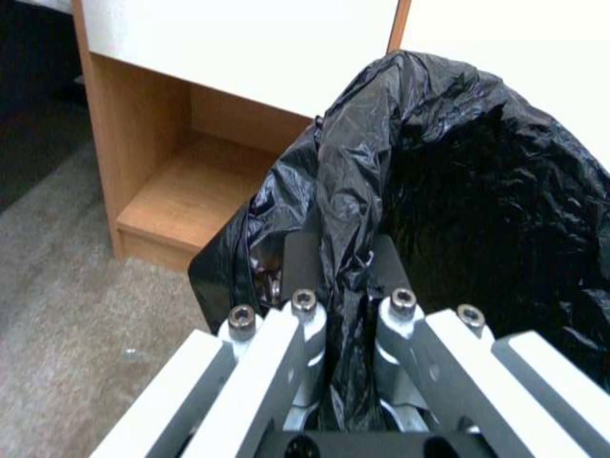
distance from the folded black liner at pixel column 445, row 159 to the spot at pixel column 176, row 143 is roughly 631mm
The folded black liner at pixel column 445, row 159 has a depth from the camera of 169mm.
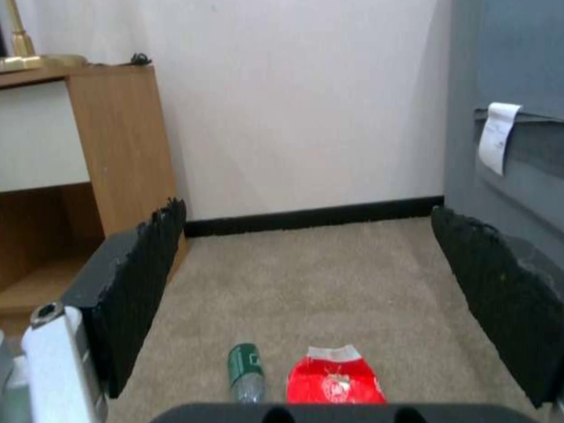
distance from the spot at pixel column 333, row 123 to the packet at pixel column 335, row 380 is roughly 597mm
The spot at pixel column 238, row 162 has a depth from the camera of 964mm.
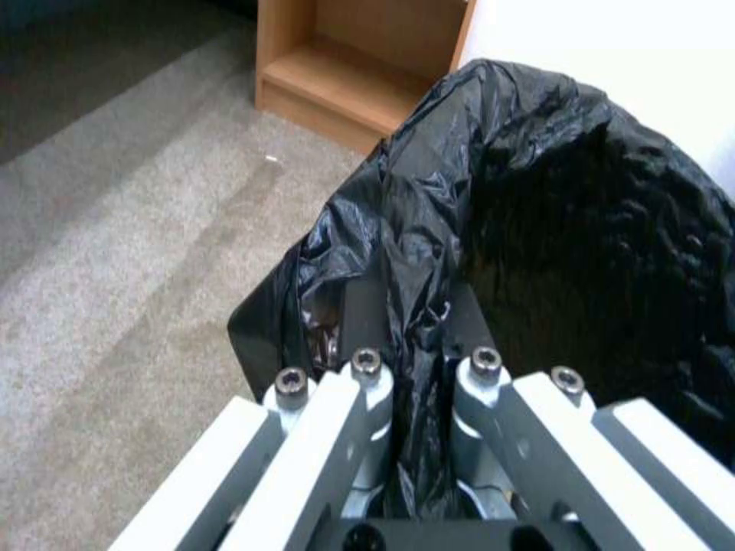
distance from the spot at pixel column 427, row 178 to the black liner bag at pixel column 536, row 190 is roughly 78mm
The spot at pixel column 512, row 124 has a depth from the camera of 145mm.
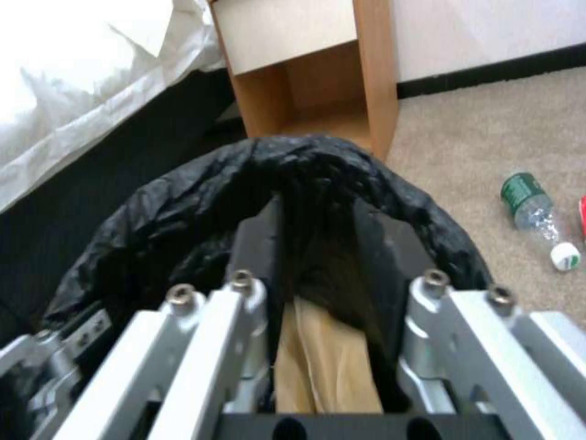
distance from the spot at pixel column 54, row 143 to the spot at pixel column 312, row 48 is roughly 553mm
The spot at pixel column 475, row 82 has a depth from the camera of 955mm.
